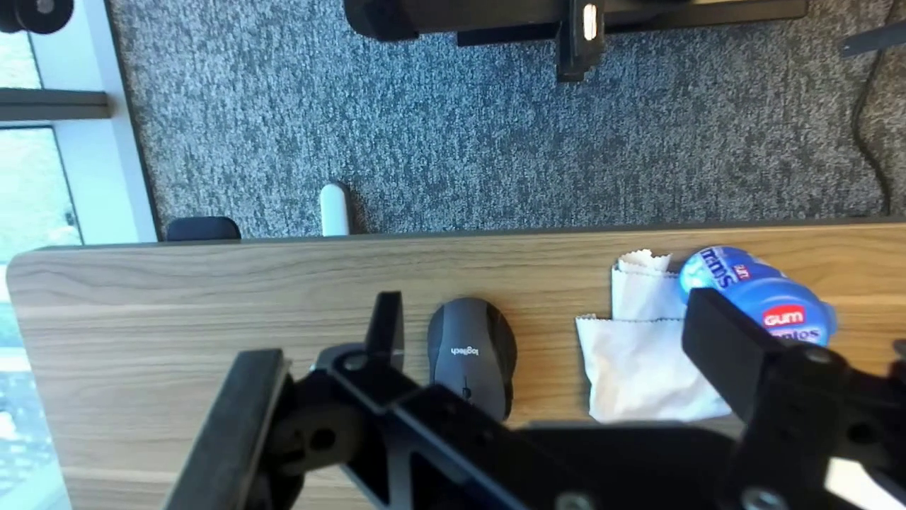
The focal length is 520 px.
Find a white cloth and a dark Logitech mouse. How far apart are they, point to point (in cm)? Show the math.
White cloth: at (649, 384), depth: about 38.7 cm
Dark Logitech mouse: at (470, 333), depth: about 38.0 cm
Difference in the image plane: about 13.9 cm
Depth difference = 38.7 - 38.0 = 0.7 cm
Straight-line distance = sqrt(difference in the image plane^2 + depth difference^2) = sqrt(13.9^2 + 0.7^2) = 13.9 cm
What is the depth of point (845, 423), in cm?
9.3
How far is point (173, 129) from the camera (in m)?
1.193
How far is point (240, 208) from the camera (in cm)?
123.1
